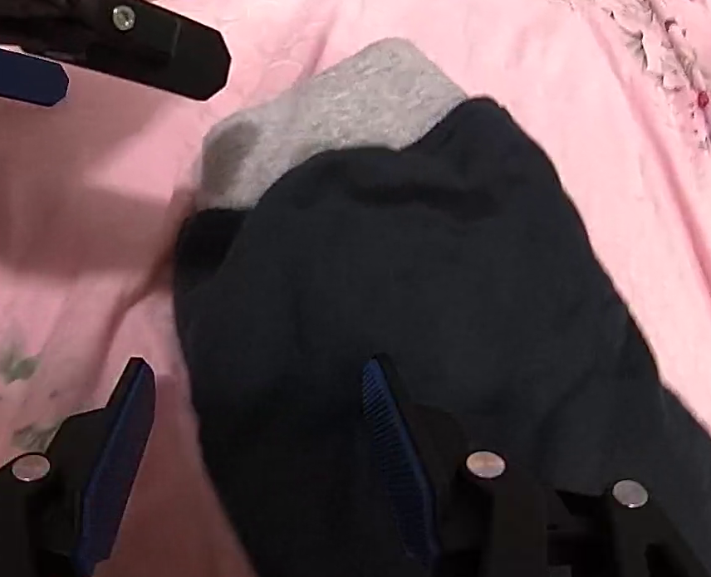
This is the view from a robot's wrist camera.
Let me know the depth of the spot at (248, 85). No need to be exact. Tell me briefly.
21 cm.

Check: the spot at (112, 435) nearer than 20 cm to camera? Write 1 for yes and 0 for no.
1

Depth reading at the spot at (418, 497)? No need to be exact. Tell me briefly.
Somewhere near 8 cm.

